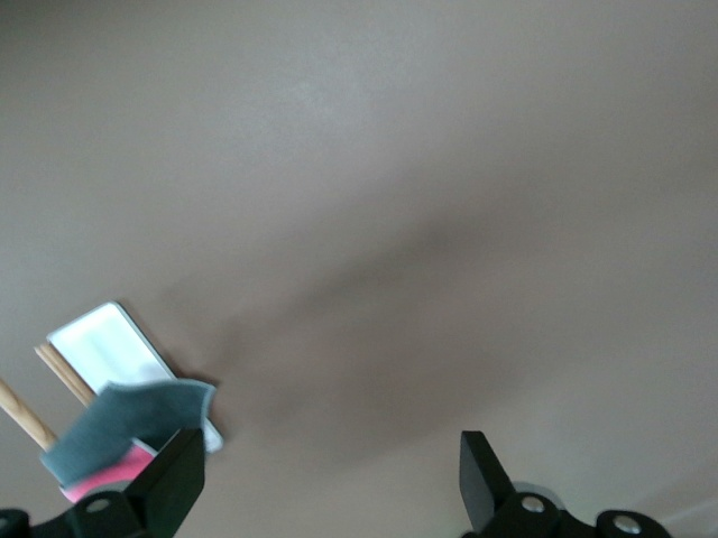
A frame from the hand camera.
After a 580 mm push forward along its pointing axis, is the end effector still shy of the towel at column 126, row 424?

no

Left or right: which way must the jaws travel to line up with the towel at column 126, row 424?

left

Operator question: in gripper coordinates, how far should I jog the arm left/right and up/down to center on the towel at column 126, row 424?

left by 255 mm, down by 134 mm

